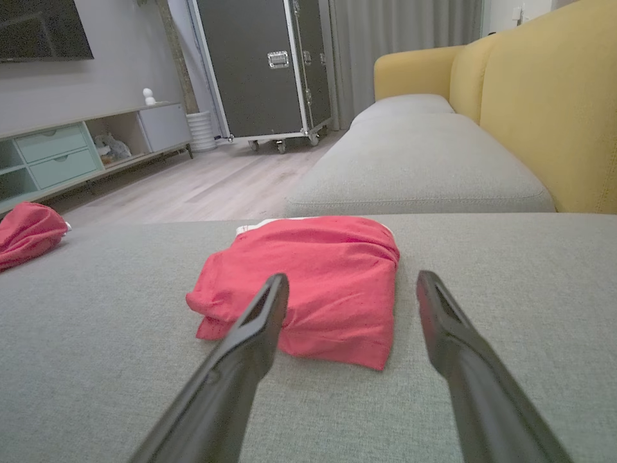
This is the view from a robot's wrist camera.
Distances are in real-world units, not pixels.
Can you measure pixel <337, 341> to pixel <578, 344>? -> About 6.6 inches
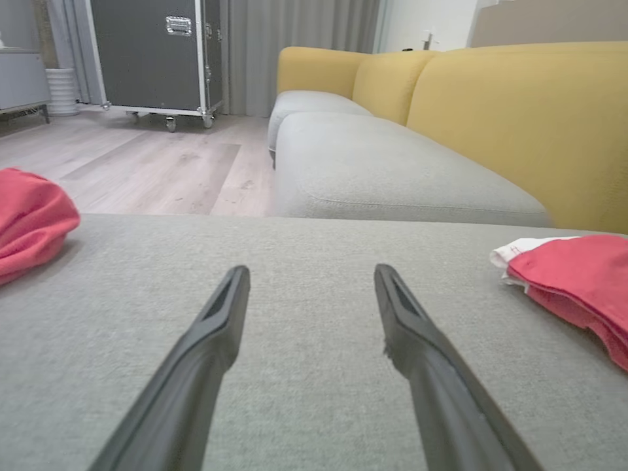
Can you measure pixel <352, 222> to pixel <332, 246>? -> About 3.6 inches
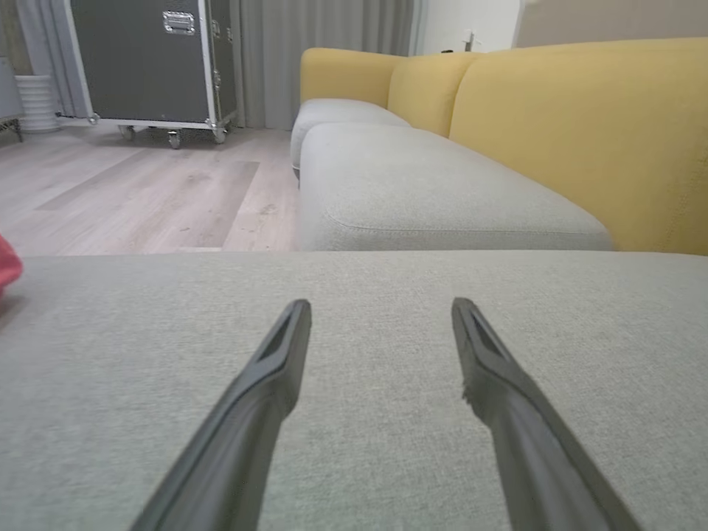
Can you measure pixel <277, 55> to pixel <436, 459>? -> About 142.9 inches
